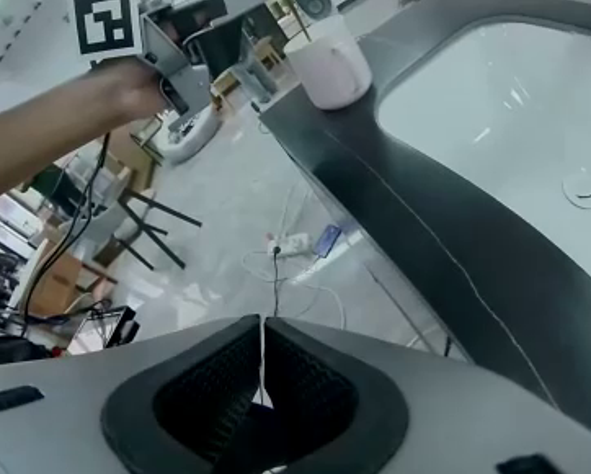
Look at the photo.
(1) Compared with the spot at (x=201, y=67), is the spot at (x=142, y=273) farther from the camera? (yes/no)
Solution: yes
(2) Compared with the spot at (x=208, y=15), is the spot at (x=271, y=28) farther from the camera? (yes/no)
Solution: yes
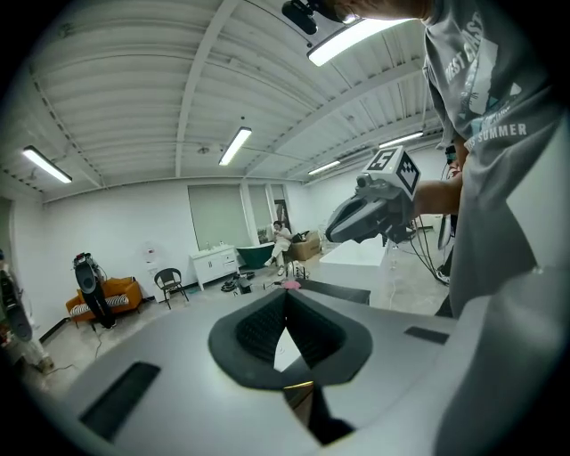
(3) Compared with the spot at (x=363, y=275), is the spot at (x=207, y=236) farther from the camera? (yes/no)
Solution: yes
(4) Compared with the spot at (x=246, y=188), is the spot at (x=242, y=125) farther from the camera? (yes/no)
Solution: no
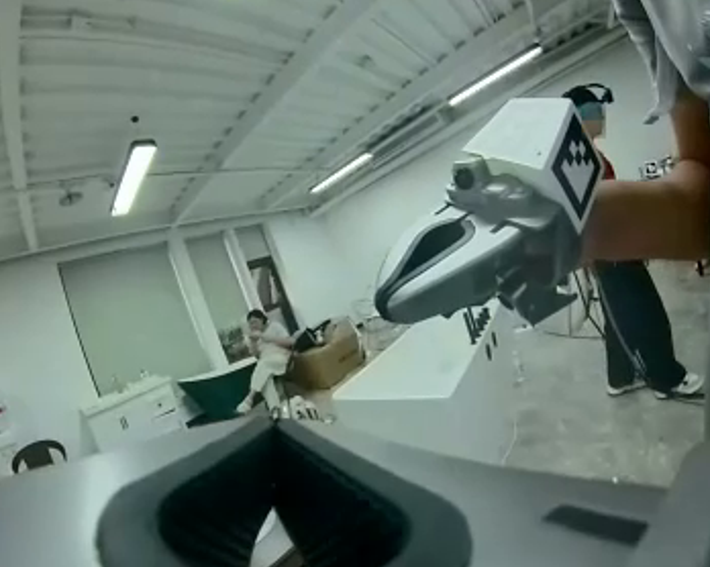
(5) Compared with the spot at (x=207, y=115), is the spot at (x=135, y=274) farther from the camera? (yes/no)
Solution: yes
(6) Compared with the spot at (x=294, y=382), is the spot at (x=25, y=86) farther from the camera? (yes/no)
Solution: no
